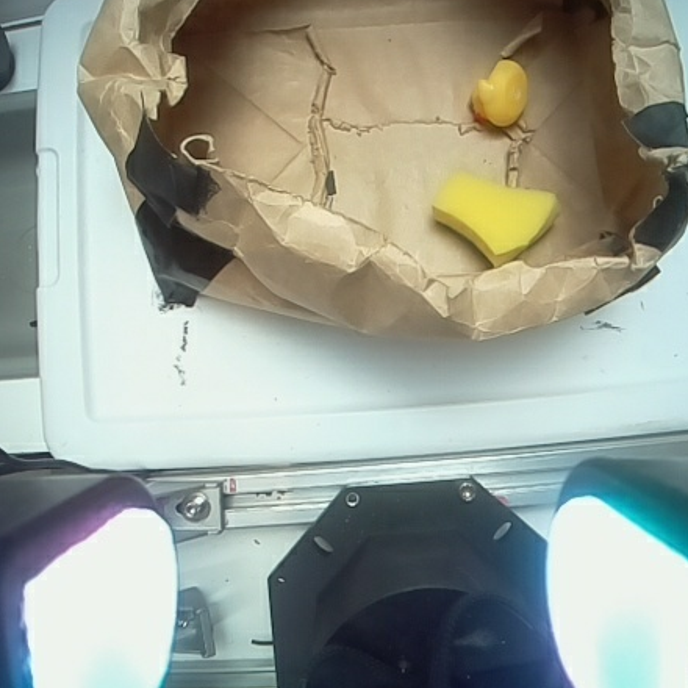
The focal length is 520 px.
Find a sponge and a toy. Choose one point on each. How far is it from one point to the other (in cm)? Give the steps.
Sponge: pixel (496, 216), depth ~ 28.4 cm
Toy: pixel (499, 94), depth ~ 28.4 cm
Gap across the image ~ 6.9 cm
Depth gap = 28.4 - 28.4 = 0.0 cm
Distance = sqrt(gap across the image**2 + depth gap**2) = sqrt(6.9**2 + 0.0**2) = 6.9 cm
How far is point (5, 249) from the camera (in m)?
0.332
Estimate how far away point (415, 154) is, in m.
0.305
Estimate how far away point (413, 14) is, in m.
0.309
